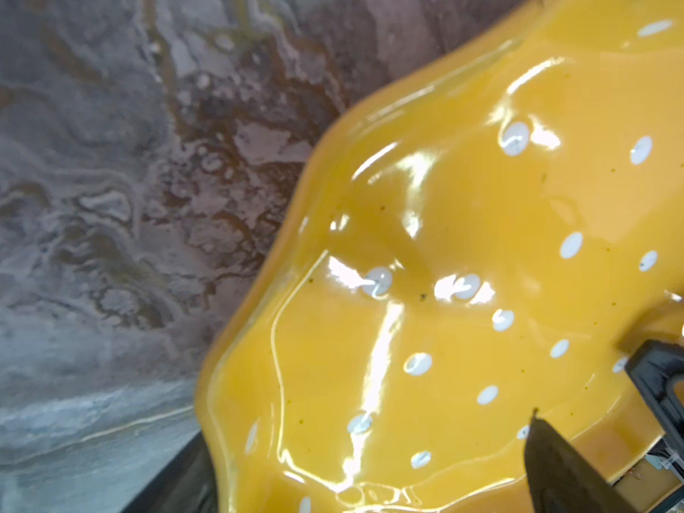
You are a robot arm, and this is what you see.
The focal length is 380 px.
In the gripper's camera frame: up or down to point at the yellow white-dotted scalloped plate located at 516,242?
up
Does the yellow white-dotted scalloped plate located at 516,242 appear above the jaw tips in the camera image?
yes
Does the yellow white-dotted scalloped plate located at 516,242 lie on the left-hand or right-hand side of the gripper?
right
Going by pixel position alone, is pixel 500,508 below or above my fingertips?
below
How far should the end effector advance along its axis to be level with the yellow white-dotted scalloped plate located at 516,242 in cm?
3.9
